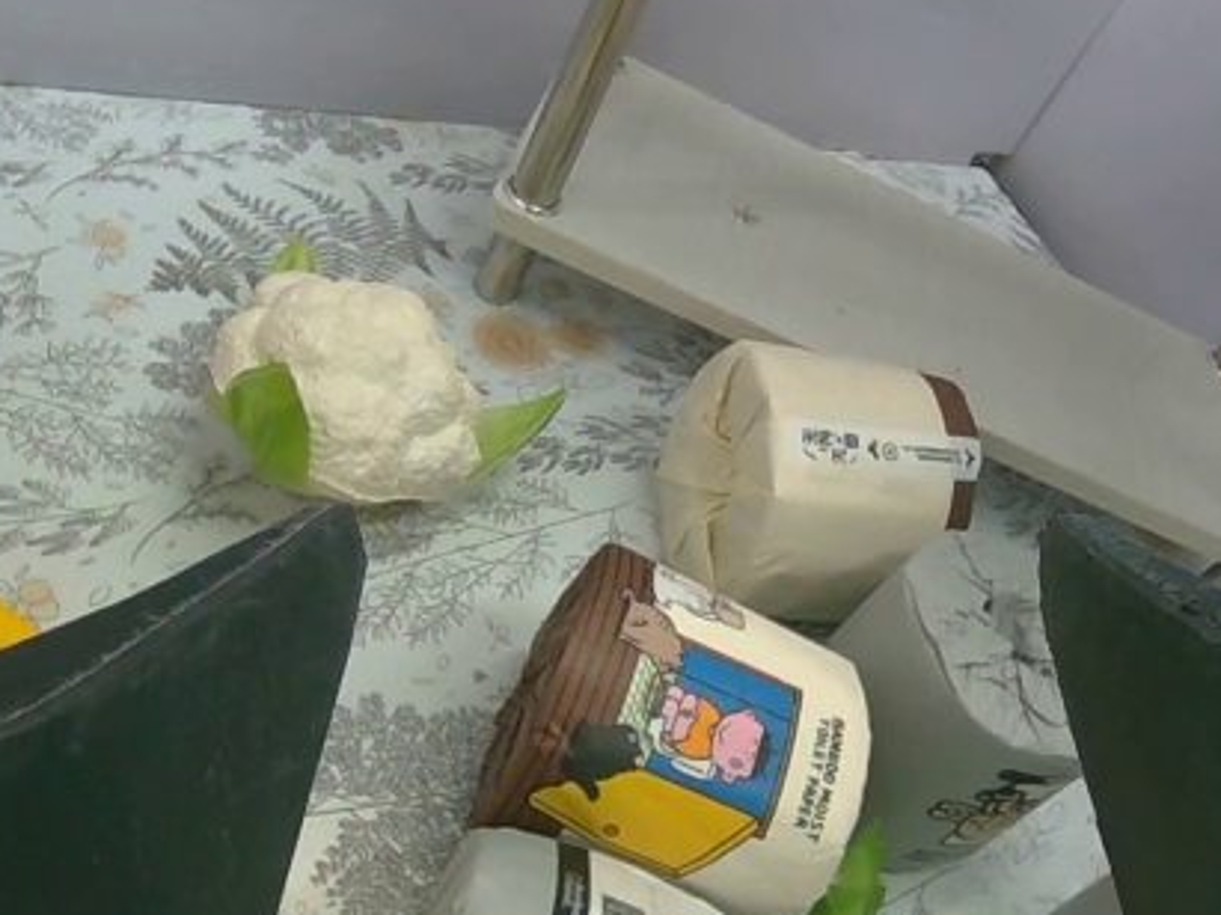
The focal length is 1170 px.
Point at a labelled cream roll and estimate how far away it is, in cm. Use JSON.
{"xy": [806, 464], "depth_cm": 48.2}
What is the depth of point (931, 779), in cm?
43.8
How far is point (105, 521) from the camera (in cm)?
44.5
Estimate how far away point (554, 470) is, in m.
0.558
